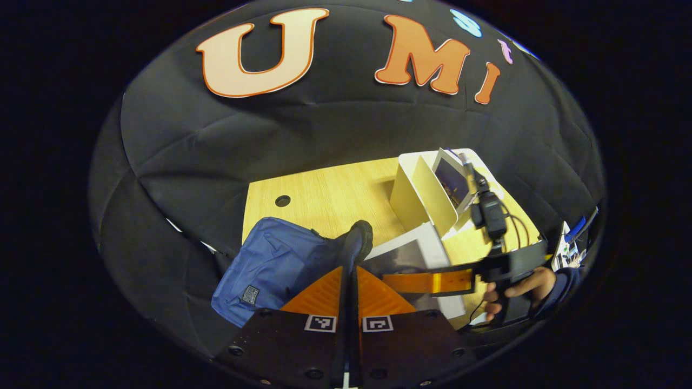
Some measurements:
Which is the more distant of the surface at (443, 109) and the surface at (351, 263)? The surface at (443, 109)
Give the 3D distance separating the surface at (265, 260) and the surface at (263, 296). 9.4 cm
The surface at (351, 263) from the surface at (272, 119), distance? 48.4 cm
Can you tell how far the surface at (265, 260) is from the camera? 32.8 cm
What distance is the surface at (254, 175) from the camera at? 61.8 cm
